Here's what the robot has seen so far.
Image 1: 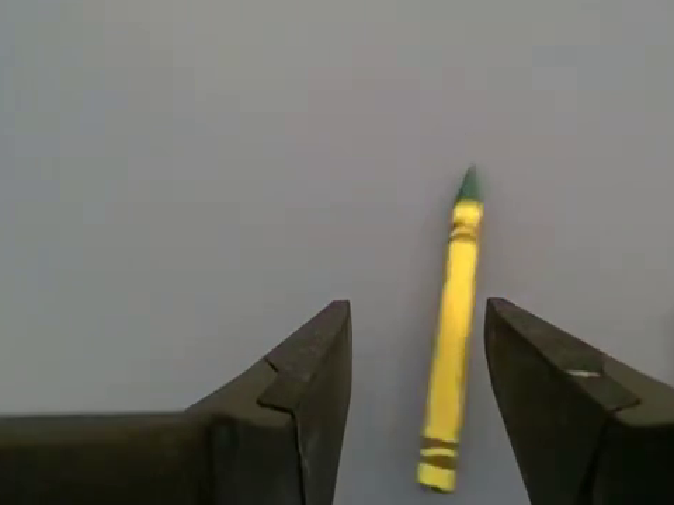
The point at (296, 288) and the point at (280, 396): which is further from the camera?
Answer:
The point at (296, 288).
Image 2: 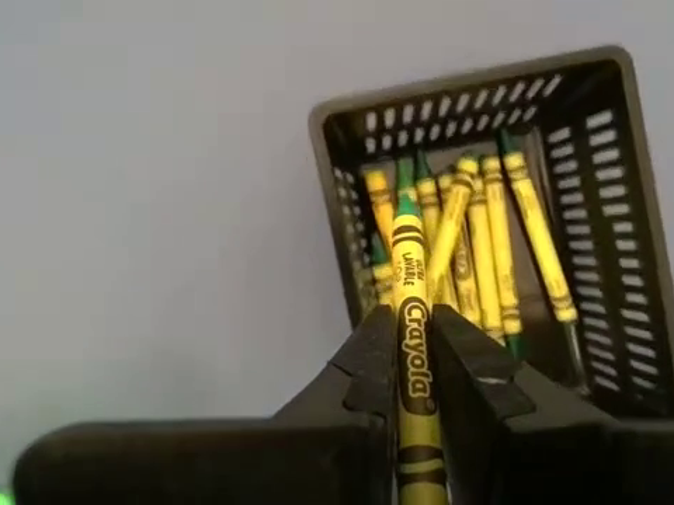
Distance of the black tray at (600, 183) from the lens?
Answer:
0.170m.
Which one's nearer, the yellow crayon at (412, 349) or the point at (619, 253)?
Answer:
The yellow crayon at (412, 349).
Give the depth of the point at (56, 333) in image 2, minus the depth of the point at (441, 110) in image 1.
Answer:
0.064m.
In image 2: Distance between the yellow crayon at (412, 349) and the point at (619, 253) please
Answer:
0.124m.
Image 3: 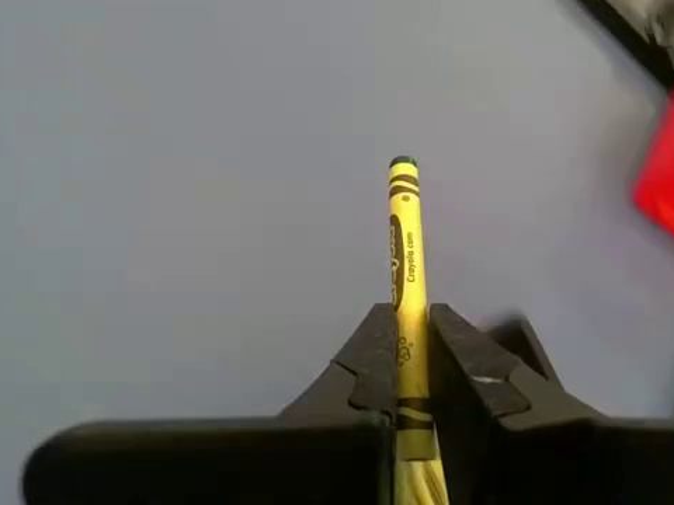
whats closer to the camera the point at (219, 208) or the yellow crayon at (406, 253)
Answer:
The yellow crayon at (406, 253).
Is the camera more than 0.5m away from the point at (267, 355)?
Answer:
No.
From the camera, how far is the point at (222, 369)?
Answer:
0.201m.
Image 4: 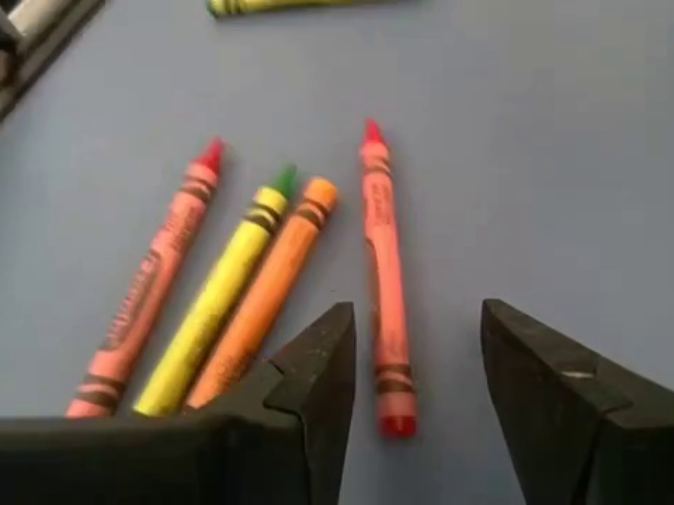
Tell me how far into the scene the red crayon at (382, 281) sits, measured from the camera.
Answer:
0.112m.
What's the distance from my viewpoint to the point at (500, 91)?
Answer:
0.145m.
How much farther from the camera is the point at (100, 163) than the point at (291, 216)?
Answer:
0.029m.
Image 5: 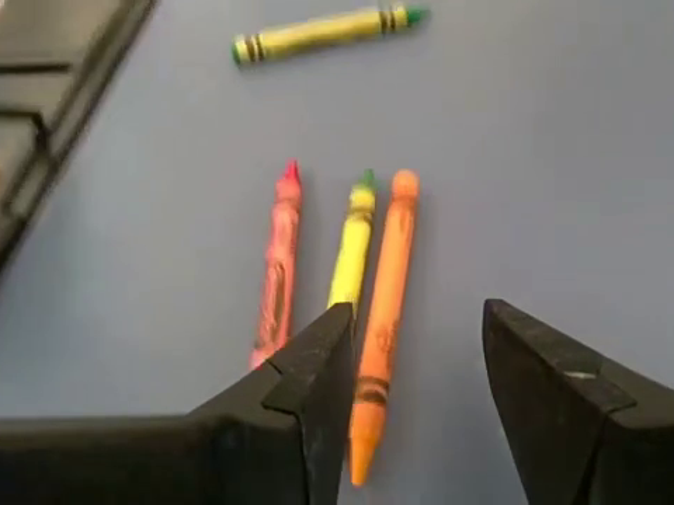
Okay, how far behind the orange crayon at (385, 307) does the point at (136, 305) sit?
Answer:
0.025m.
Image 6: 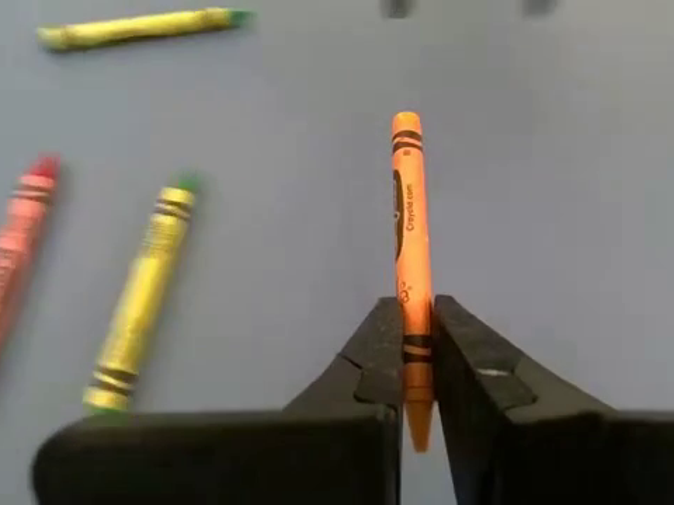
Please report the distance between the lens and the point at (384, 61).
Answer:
0.230m.
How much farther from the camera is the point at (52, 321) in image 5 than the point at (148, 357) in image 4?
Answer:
0.028m.
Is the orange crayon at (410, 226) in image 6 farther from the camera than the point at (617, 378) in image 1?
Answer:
Yes.
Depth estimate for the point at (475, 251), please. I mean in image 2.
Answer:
0.191m.
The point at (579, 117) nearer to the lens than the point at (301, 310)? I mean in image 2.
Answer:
Yes.
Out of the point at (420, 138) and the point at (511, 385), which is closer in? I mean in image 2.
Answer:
The point at (511, 385).
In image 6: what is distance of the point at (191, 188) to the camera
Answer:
0.186m.
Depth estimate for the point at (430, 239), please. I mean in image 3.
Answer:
0.249m.
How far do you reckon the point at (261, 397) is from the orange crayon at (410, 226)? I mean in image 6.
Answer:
0.075m.
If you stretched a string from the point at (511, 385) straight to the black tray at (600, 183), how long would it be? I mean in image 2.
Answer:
0.138m.
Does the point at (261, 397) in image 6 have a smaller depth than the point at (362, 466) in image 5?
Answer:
No.
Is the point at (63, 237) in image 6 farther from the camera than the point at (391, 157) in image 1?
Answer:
Yes.
